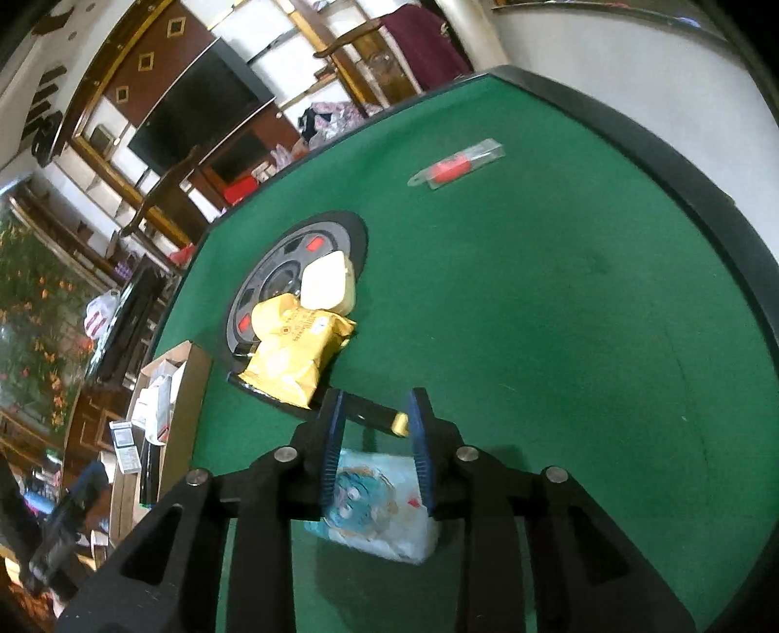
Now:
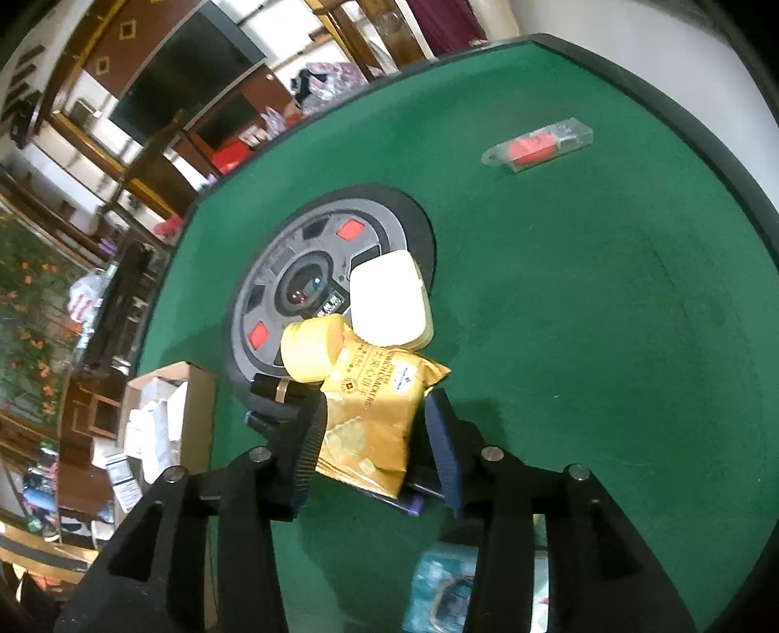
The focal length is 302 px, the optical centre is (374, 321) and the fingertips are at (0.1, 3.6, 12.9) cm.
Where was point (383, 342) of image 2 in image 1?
[315, 308]
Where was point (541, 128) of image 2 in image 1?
[460, 150]
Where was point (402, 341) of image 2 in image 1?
[329, 307]
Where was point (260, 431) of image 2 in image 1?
[236, 385]
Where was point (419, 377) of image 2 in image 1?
[330, 324]
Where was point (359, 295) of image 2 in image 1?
[307, 283]
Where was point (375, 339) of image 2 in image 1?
[313, 308]
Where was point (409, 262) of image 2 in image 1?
[340, 257]
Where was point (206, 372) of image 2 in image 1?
[203, 352]
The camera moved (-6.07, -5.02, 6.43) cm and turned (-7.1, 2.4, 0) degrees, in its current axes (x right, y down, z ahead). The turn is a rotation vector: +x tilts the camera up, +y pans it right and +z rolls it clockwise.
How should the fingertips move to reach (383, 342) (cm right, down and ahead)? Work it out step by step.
Match in image 1: (315, 308)
Lens distortion: small
Without the rotation = (315, 308) rotated by (7.1, -2.4, 0) degrees = (301, 270)
Parallax in x = 301 - 383 = -82 px
Pixels from centre = 301 - 374 = -73 px
Depth = (focal length * move right - pixels from centre * move ahead) / parallax = (302 * (-6.07) - (-73) * 6.43) / (-82) = (-1833.14 - (-469.39)) / (-82) = -1363.75 / (-82) = 16.6 cm
Right of the camera = (x - centre x) * depth / focal length = (383 - 374) * 16.6 / 302 = 0.5 cm
Down from the camera = (y - centre y) * depth / focal length = (342 - 321) * 16.6 / 302 = 1.2 cm
From the fingertips = (right, down, depth) - fingertips = (0.5, 1.2, 16.6) - (0.1, 3.6, 12.9) = (0.4, -2.4, 3.7) cm
Between the fingers? no
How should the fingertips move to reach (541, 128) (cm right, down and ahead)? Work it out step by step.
Match in image 1: (460, 150)
Lens distortion: too large to triangulate
Depth ≈ 18.8 cm
Right of the camera ≈ 14.2 cm
Down from the camera ≈ -16.5 cm
From the fingertips = (right, down, depth) - fingertips = (14.2, -16.5, 18.8) - (0.1, 3.6, 12.9) = (14.1, -20.1, 5.9) cm
Between the fingers? no
